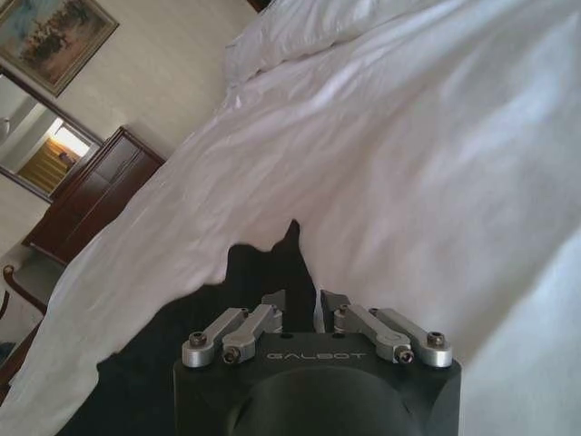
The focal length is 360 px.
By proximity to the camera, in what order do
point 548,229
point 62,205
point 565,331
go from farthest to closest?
point 62,205 > point 548,229 > point 565,331

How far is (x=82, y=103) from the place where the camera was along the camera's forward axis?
9.529 ft

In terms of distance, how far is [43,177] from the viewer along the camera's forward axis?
2920 mm

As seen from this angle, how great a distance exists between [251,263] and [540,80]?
27.9 cm

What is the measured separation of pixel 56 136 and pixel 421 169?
335.2 cm

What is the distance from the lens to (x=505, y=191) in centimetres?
19.7

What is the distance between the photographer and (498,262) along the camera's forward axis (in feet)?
0.581

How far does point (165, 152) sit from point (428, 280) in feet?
10.892

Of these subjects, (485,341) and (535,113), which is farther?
(535,113)

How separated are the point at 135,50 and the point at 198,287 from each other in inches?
123.18

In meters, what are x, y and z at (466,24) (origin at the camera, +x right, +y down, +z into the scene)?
(0.173, -0.190, 0.342)

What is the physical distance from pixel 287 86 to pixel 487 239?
0.610 meters

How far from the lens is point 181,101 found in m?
3.165

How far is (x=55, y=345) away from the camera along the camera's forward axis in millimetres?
711

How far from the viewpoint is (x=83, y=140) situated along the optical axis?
9.696 ft

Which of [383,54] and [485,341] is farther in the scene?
[383,54]

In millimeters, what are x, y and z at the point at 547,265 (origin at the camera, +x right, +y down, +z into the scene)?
(119, 20, 161)

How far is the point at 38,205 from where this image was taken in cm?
298.2

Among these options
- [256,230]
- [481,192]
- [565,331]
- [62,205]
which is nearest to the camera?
[565,331]

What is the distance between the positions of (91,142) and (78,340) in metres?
2.798

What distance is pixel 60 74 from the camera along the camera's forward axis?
2.794 m

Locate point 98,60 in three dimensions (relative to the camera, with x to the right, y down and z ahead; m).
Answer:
(-1.530, -1.302, 2.867)
